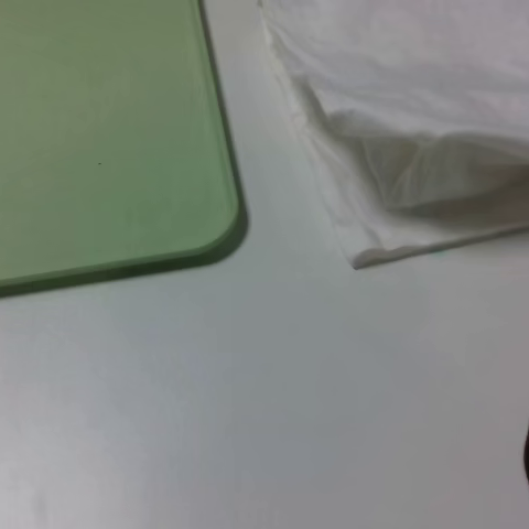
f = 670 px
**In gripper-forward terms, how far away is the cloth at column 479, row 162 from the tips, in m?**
0.248 m

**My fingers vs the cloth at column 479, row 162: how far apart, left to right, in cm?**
right: 13.4 cm

